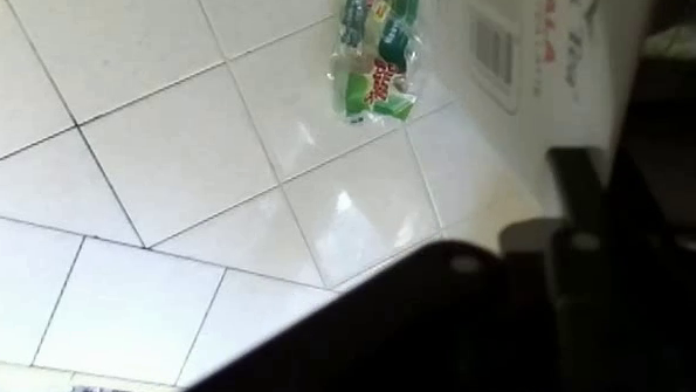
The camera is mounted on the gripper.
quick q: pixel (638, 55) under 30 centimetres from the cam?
Yes
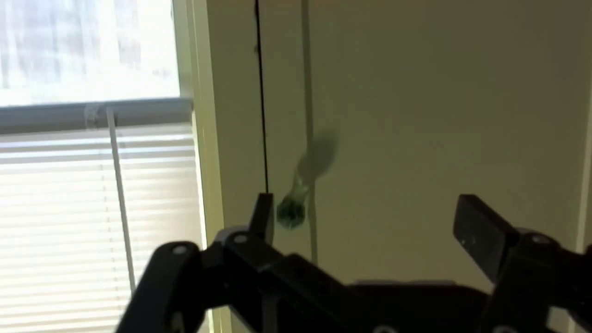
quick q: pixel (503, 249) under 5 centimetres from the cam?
No
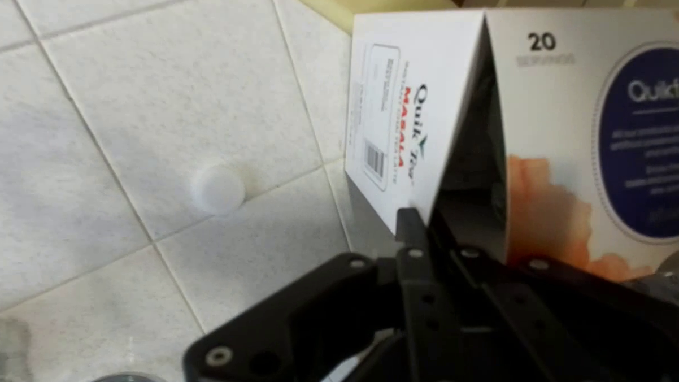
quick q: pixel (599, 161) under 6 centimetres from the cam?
No
